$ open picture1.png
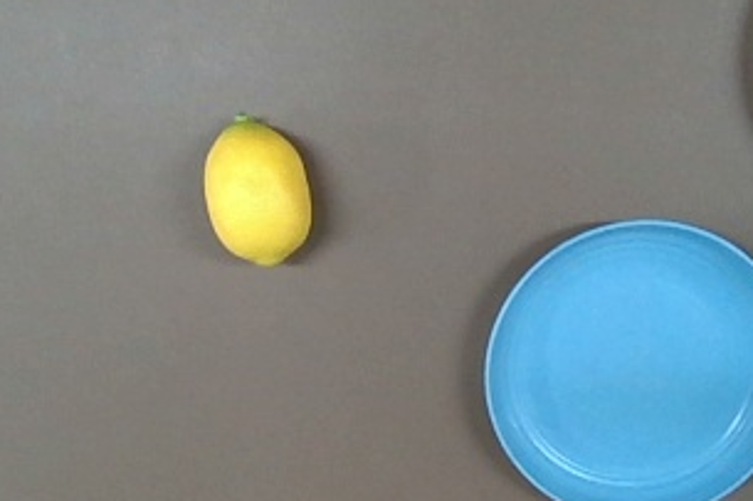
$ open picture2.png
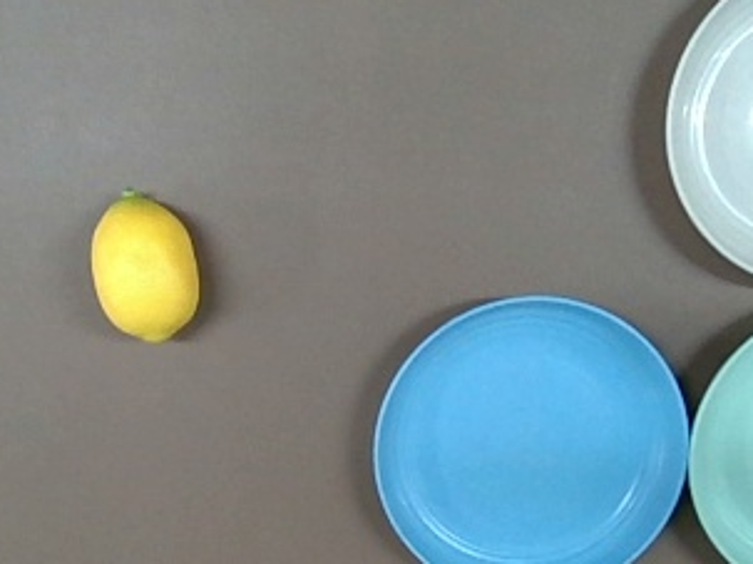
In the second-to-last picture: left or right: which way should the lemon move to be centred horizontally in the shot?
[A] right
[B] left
A
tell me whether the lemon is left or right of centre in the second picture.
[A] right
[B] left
B
